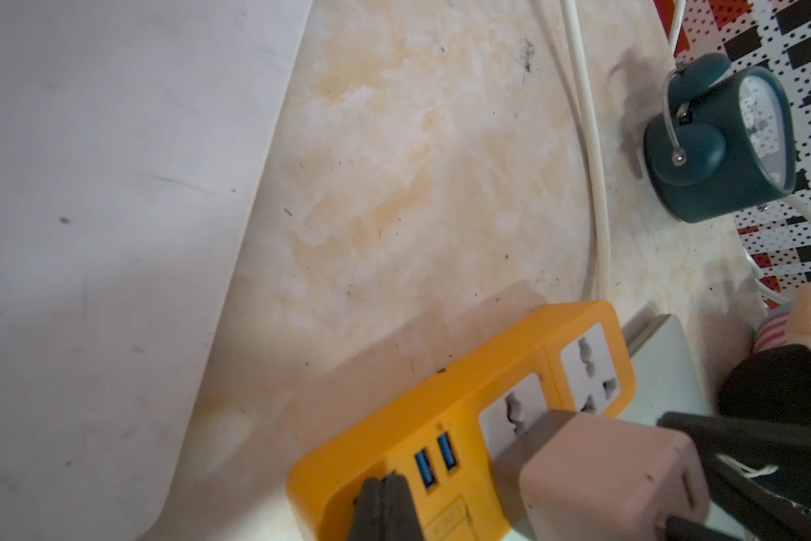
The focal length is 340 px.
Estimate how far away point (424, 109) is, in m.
0.160
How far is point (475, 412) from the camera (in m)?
0.118
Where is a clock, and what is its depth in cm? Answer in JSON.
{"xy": [718, 143], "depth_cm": 21.4}
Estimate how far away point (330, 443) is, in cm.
12.2
